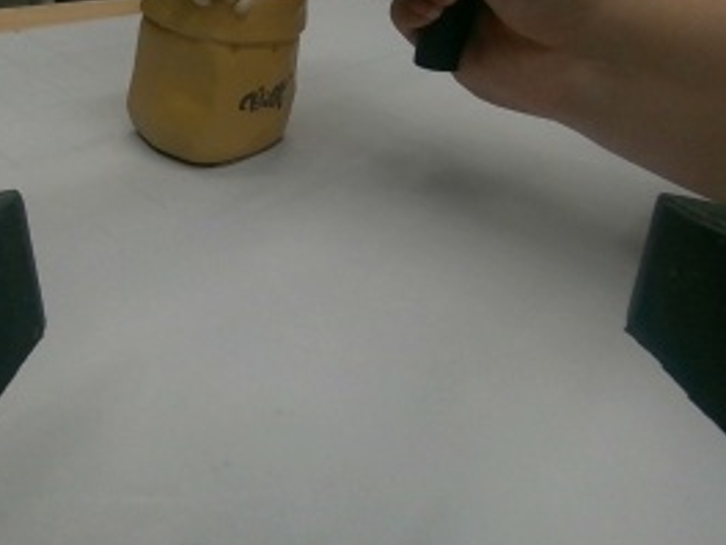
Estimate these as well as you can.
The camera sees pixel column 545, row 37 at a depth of 25.0 cm.
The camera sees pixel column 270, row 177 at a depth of 28.8 cm.
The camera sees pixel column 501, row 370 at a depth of 21.8 cm.
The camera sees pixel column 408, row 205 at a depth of 29.7 cm.
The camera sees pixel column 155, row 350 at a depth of 18.6 cm.
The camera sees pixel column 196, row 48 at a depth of 24.8 cm.
